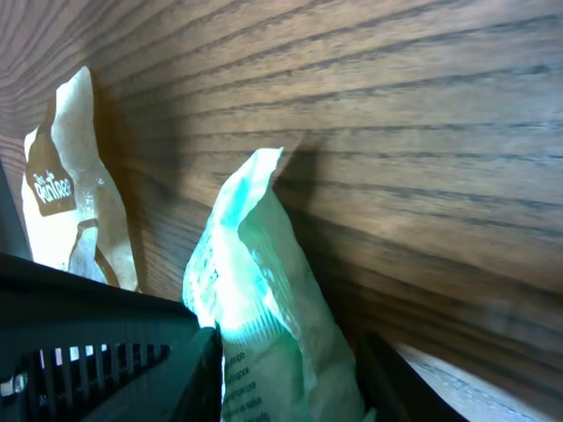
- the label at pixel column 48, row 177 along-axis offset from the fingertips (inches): 5.4
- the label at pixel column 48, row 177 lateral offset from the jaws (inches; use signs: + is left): 5.9
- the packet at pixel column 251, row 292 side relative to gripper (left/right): left
